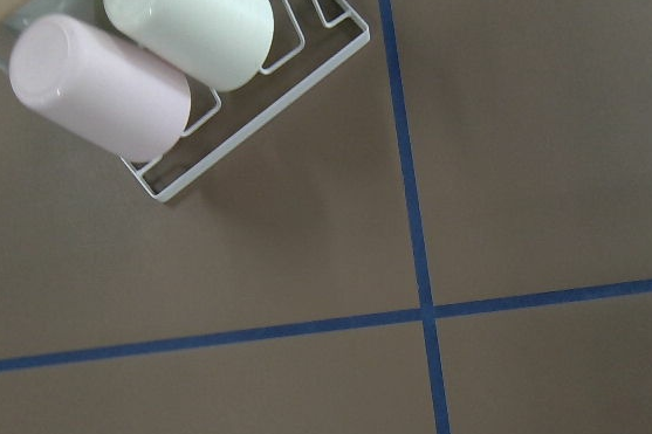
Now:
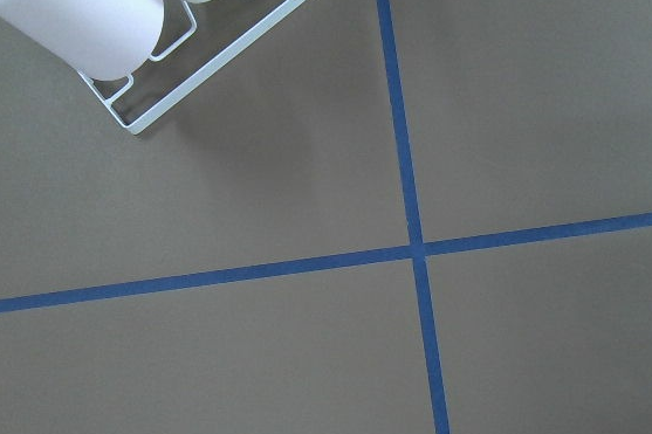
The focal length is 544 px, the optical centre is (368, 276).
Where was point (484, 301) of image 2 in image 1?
[492, 363]
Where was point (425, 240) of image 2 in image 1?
[435, 303]
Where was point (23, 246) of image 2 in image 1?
[58, 306]
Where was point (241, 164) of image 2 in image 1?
[261, 230]
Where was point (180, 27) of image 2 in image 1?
[207, 104]
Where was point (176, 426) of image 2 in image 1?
out of view
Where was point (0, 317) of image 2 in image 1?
[35, 373]
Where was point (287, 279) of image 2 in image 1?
[302, 339]
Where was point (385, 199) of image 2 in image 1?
[397, 264]
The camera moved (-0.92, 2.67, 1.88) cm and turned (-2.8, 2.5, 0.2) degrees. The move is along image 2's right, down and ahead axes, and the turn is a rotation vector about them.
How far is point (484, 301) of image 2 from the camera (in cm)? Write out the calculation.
In image 1: (492, 363)
Lens distortion: small
Corrected for the turn = (492, 363) rotated by (2.8, -2.5, -0.2) degrees = (467, 335)
Disparity in y = 335 - 301 = 34 px
Pixels from centre = 335 - 276 = 59 px
Depth = (focal length * move down - pixels from centre * move ahead) / disparity = (544 * 2.67 - 59 * 1.88) / 34 = (1452.48 - 110.92) / 34 = 1341.56 / 34 = 39.5 cm
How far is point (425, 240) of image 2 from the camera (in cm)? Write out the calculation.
In image 1: (435, 303)
Lens distortion: small
Corrected for the turn = (435, 303) rotated by (2.8, -2.5, -0.2) degrees = (411, 276)
Disparity in y = 276 - 240 = 36 px
Pixels from centre = 276 - 276 = 0 px
Depth = (focal length * move down - pixels from centre * move ahead) / disparity = (544 * 2.67 - 0 * 1.88) / 36 = (1452.48 - 0) / 36 = 1452.48 / 36 = 40.3 cm
